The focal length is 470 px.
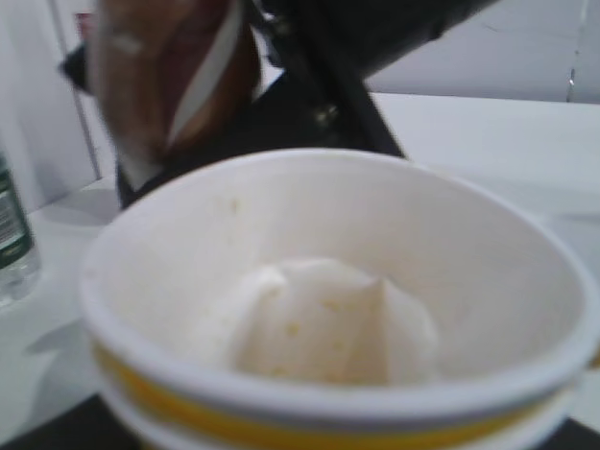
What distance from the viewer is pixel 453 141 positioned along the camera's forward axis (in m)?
0.472

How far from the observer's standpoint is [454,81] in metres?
0.646

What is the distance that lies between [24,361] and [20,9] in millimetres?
264

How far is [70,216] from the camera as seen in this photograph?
0.388m

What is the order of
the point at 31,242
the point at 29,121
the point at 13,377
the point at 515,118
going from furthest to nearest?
the point at 515,118 > the point at 29,121 > the point at 31,242 > the point at 13,377

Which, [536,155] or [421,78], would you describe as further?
[421,78]

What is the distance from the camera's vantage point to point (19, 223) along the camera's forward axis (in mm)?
286

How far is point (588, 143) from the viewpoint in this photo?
43.9 cm

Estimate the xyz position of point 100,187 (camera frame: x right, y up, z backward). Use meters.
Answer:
(-0.184, 0.035, -0.435)

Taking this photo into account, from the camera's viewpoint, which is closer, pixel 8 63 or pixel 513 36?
pixel 8 63

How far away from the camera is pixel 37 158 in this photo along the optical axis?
15.38 inches

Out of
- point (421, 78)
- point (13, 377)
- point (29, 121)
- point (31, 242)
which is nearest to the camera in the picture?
point (13, 377)

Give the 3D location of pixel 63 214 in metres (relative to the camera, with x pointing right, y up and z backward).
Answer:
(-0.194, 0.009, -0.389)

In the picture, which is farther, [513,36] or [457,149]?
[513,36]

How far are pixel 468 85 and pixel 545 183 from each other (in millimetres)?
305

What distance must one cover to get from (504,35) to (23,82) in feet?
1.751

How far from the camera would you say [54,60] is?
38.7 cm

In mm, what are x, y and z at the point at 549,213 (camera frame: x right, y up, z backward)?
(176, 8, -336)

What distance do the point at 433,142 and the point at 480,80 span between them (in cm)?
21.2

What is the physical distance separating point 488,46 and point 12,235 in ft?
1.876

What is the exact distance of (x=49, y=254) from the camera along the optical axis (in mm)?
334

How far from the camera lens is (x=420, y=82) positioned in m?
0.672

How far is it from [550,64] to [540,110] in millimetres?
86
